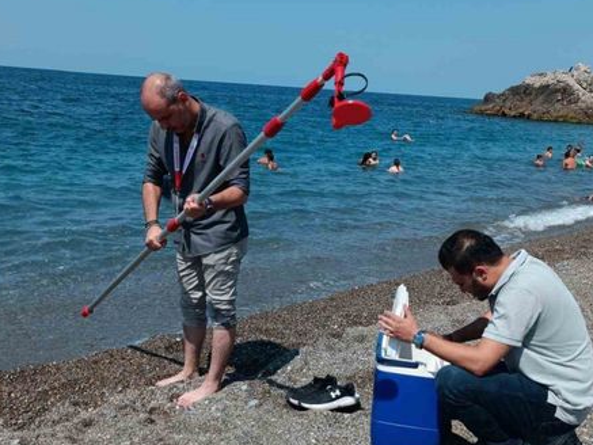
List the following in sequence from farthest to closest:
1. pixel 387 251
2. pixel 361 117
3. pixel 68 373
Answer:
pixel 387 251 → pixel 68 373 → pixel 361 117

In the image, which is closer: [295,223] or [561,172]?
[295,223]

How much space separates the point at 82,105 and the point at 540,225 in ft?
132

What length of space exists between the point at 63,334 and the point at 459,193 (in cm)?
1421

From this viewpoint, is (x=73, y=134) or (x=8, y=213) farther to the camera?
(x=73, y=134)

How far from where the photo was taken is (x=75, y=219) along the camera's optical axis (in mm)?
11916

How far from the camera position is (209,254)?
466 cm

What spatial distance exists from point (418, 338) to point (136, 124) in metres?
34.2

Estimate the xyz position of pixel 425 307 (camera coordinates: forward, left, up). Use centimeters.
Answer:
(747, -148, -98)

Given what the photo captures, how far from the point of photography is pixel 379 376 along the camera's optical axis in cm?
394

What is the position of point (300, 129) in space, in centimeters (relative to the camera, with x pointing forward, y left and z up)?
(4026, -25, 581)

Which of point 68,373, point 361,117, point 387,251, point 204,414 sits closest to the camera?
point 361,117

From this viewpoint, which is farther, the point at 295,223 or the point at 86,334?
the point at 295,223

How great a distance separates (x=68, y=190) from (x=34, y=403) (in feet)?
34.4

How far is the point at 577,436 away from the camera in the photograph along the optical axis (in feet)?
14.0

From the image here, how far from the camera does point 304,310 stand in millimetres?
7459

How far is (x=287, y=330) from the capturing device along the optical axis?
6670mm

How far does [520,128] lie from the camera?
56.7 meters

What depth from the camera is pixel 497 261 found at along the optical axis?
346 centimetres

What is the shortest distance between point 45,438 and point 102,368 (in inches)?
53.4

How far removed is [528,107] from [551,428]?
76.2 meters

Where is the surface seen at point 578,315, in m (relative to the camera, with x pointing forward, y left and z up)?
(3.57, -1.55, -0.51)

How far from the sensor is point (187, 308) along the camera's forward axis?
5091 mm
